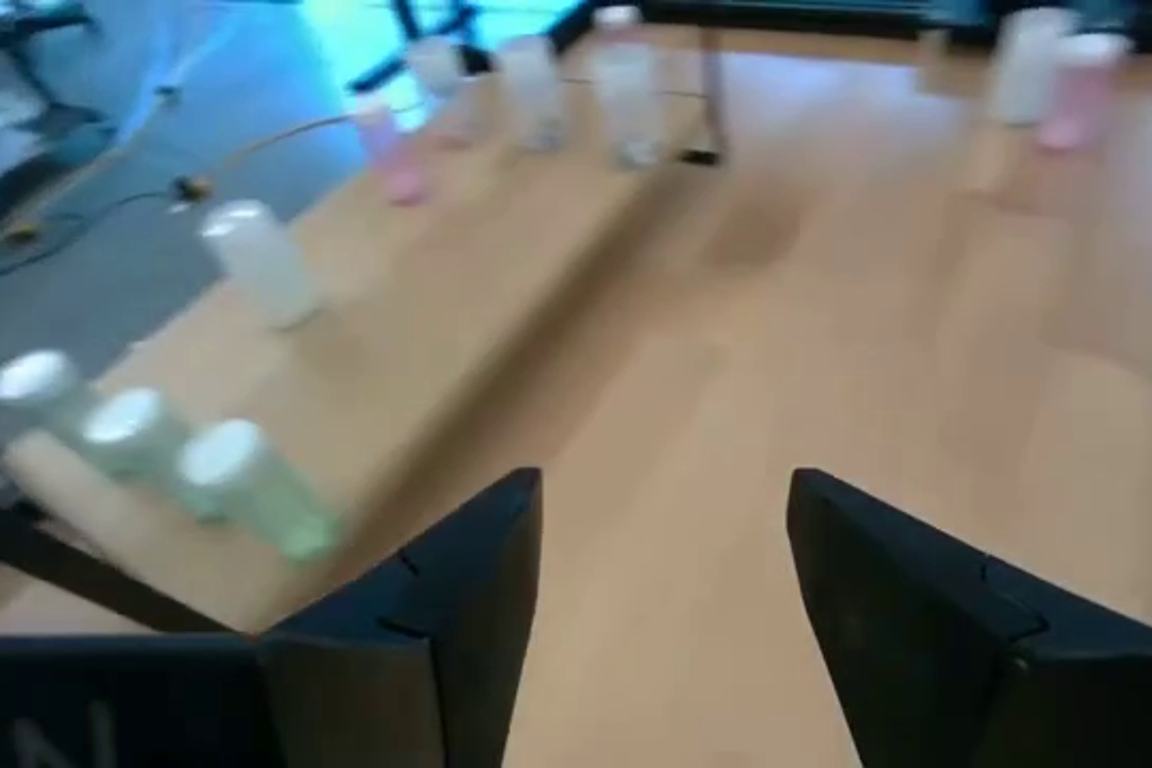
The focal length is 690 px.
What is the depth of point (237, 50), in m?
3.31
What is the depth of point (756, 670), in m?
0.26
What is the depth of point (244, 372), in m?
0.35
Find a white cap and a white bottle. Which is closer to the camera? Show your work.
White cap: pixel (37, 376), depth ≈ 27.8 cm
White bottle: pixel (246, 237), depth ≈ 33.5 cm
Depths: 27.8 < 33.5
Closer to the camera: white cap
